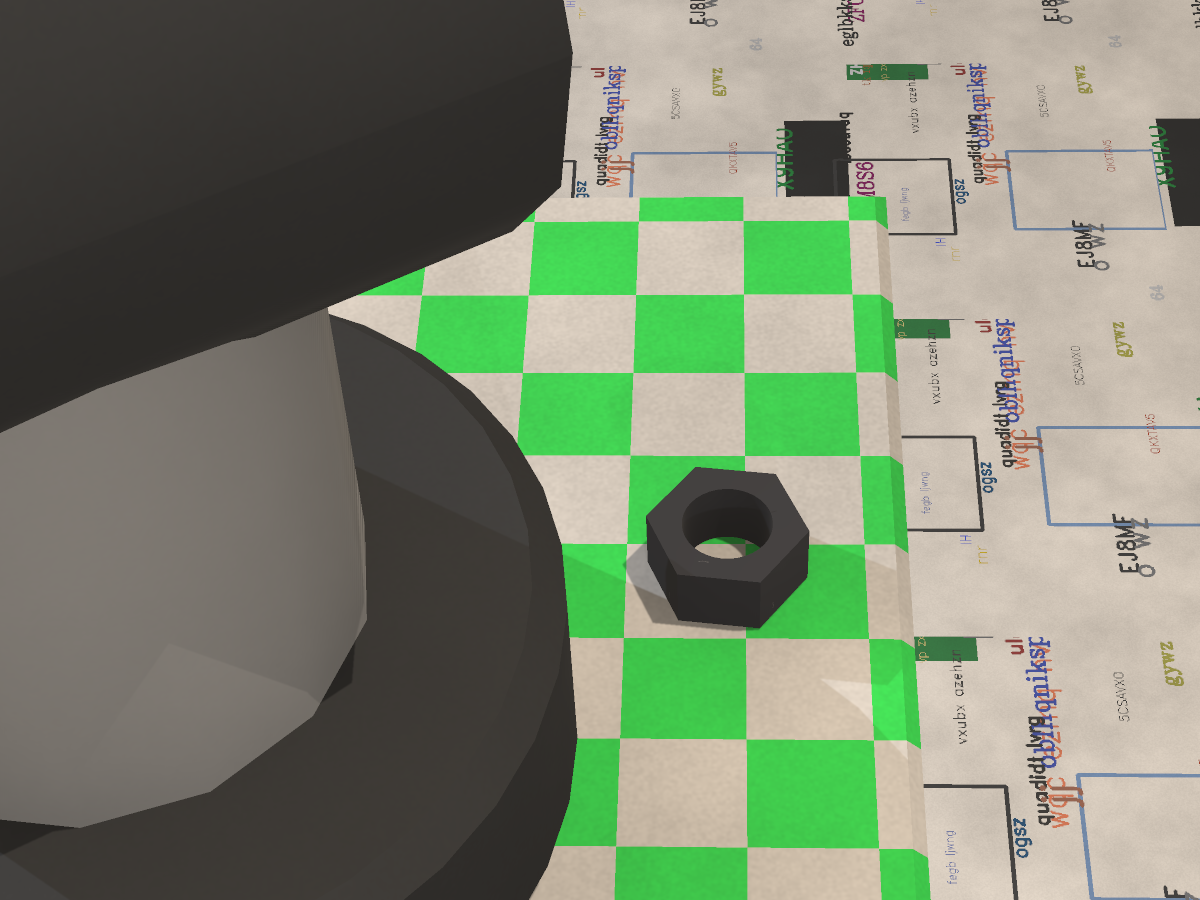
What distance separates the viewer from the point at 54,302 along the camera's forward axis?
0.666 ft

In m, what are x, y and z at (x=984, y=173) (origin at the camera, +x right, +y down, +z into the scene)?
(0.211, -0.152, 1.336)

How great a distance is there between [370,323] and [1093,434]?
88.0 centimetres

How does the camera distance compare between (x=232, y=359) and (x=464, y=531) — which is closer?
(x=232, y=359)

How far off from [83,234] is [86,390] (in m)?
0.027

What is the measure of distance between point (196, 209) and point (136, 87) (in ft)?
0.042

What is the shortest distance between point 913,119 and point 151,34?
1.205 meters

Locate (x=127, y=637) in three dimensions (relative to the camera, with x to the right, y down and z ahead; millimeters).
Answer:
(-49, 19, 250)

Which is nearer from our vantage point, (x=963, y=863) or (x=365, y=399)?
(x=365, y=399)

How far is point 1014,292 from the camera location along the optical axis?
4.179ft

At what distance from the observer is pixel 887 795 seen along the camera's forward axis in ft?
1.019

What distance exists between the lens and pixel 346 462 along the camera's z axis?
0.278 meters

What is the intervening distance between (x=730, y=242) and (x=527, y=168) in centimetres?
15.9

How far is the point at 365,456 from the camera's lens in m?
0.306

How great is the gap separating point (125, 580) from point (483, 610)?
57mm

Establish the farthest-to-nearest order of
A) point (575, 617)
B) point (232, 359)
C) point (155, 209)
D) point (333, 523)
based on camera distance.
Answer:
point (575, 617) > point (333, 523) > point (232, 359) > point (155, 209)

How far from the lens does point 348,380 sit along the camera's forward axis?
0.315m

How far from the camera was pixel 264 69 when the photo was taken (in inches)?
7.84

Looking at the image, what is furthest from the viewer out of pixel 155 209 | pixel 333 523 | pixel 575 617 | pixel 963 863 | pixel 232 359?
pixel 963 863

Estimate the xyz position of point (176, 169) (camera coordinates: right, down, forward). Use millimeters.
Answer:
(-35, -23, 199)

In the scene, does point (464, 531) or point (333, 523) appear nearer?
point (333, 523)

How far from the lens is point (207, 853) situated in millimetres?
267

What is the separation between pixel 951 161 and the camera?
1.344 meters
